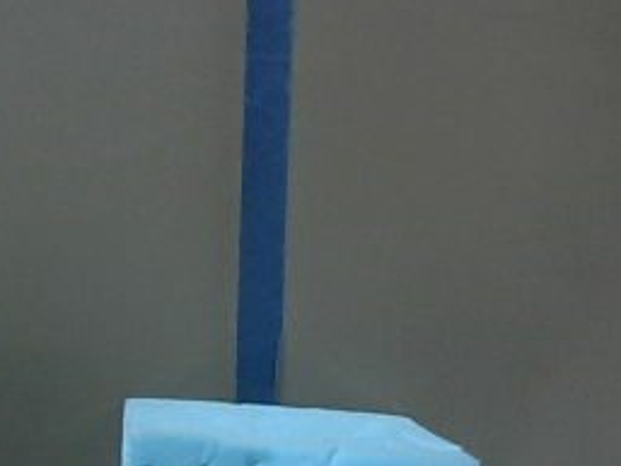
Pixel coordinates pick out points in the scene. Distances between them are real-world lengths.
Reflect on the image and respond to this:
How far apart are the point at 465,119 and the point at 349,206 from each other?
0.03 meters

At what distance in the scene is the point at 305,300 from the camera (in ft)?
0.81

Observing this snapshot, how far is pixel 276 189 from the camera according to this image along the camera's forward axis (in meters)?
0.25

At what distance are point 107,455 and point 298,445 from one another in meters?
0.07

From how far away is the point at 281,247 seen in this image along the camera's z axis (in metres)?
0.25

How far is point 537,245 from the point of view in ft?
0.83

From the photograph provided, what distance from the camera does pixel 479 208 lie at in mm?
251

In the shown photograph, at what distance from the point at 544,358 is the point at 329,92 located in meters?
0.07

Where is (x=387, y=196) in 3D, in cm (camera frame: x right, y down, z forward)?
(1.6, -0.8, 24.9)

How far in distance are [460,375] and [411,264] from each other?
0.03 meters

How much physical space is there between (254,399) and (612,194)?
88mm

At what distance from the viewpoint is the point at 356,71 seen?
0.25 m

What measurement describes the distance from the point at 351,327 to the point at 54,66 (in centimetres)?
8.6

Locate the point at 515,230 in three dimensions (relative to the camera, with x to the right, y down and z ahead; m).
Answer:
(0.043, 0.000, 0.252)

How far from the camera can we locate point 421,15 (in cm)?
25.1

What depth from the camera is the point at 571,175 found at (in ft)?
0.83

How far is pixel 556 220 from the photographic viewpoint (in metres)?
0.25

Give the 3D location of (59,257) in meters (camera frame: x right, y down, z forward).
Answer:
(-0.054, 0.005, 0.240)
